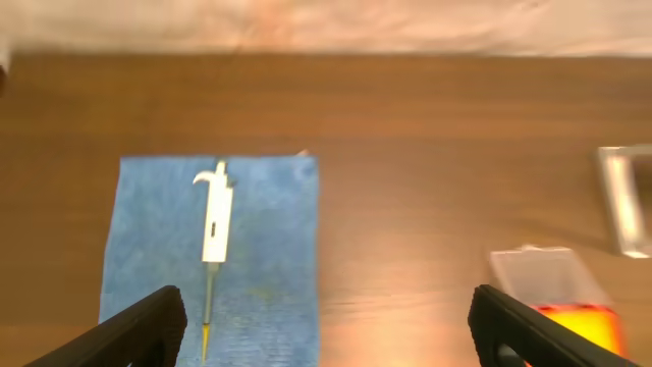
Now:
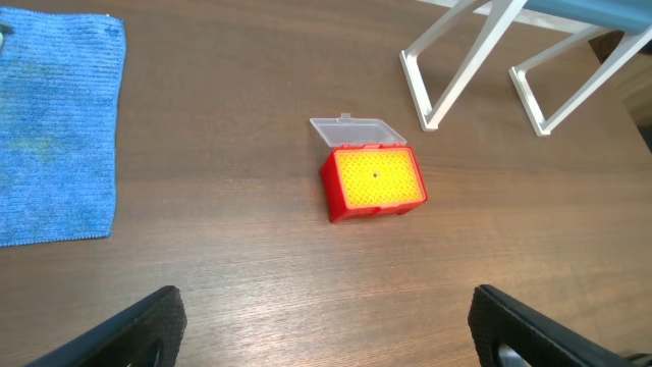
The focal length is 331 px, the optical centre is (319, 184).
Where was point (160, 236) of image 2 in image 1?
out of view
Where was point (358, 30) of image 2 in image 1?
[546, 122]
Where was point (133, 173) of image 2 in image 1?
[331, 316]
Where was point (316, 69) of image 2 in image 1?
[496, 185]
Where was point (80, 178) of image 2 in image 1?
[293, 322]
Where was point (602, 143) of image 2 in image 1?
out of view
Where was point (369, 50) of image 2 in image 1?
[559, 149]
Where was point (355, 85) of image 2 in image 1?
[539, 200]
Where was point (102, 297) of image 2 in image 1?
out of view
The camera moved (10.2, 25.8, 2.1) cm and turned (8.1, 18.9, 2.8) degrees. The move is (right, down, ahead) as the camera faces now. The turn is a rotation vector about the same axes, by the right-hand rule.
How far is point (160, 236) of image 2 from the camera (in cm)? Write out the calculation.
Match in image 1: out of view, so can't triangulate
Estimated depth ≈ 37.1 cm
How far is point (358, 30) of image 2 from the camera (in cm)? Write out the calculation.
Match in image 1: (546, 122)
Lens distortion: small
With the camera's turn undone = (546, 122) rotated by (-8.1, -18.9, -2.8) degrees = (407, 168)
Parallax in y = 168 − 30 = 138 px
Pixels from centre = 168 − 184 = -16 px
Depth = (focal length × move down − pixels from centre × move ahead) / parallax = (331 × 25.8 − (-16) × 2.1) / 138 = (8539.8 − (-33.6)) / 138 = 8573.4 / 138 = 62.1 cm
